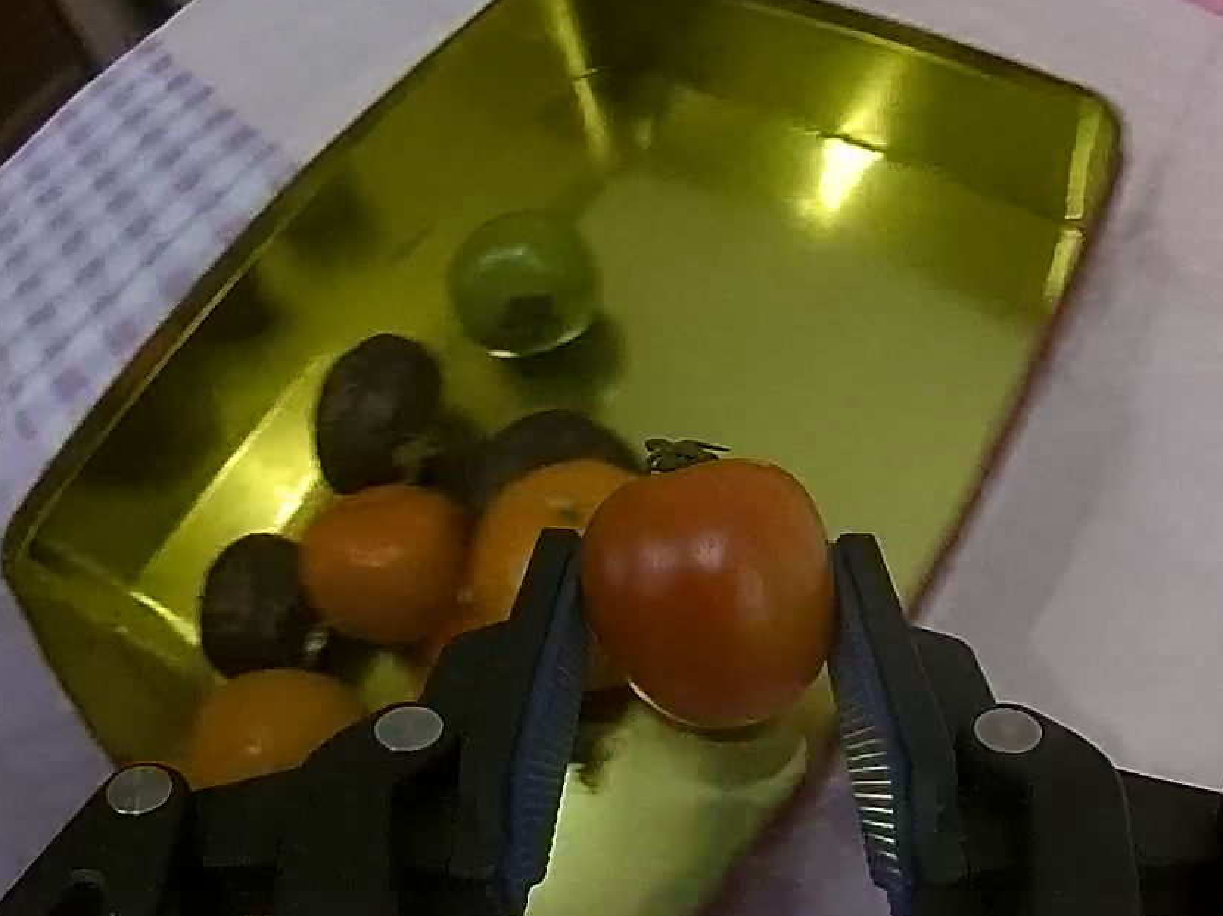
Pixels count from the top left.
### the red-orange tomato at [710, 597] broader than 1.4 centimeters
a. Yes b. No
a

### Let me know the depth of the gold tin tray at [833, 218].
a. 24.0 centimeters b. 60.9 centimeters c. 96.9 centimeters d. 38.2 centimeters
a

